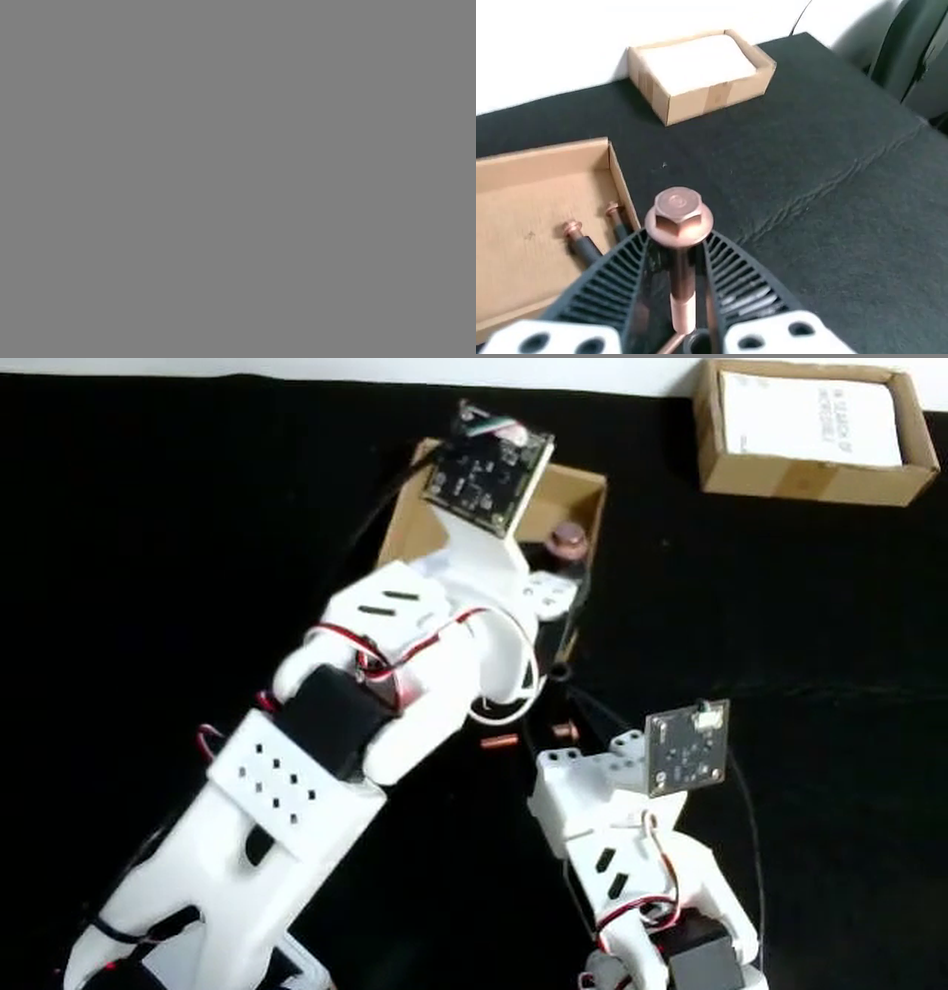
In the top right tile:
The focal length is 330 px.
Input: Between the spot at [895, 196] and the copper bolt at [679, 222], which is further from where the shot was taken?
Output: The spot at [895, 196] is further.
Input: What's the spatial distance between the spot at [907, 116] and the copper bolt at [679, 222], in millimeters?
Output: approx 592 mm
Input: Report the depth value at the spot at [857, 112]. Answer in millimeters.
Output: Depth: 549 mm.
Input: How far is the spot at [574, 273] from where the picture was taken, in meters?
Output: 0.293 m, roughly.
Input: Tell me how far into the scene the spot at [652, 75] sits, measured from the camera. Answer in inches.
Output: The depth is 16.2 in.
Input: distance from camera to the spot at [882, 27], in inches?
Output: It's about 31.7 in away.
